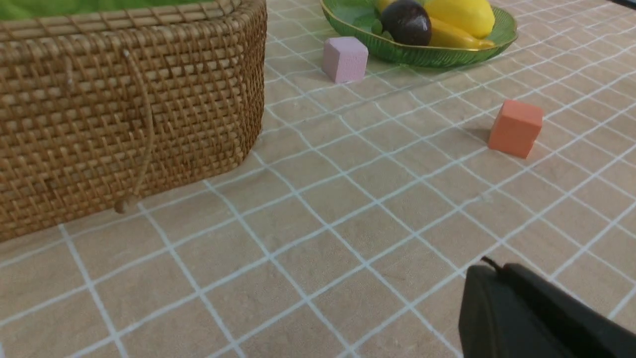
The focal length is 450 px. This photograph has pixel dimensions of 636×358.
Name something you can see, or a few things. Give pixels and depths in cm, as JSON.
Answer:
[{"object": "basket", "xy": [124, 109], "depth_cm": 26.9}]

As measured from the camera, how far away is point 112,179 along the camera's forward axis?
29.3cm

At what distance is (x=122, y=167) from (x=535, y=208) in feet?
1.02

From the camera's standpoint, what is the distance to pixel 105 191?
0.971ft

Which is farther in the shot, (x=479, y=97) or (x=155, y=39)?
(x=479, y=97)

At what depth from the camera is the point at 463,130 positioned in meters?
0.45

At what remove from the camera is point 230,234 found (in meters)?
0.30

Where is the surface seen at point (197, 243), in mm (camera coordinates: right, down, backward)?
(-81, 39, -294)

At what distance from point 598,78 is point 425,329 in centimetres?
48.7

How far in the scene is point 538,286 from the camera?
0.334ft

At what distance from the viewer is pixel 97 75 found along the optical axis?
25.0 cm

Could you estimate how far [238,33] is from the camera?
11.30 inches

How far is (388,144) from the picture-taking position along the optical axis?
0.41m

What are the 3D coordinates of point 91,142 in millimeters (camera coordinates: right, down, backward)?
(-137, -25, -269)

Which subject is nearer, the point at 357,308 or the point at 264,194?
the point at 357,308

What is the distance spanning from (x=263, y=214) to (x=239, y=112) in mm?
76

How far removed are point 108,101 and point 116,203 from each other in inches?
3.01

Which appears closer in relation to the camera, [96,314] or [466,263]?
[96,314]
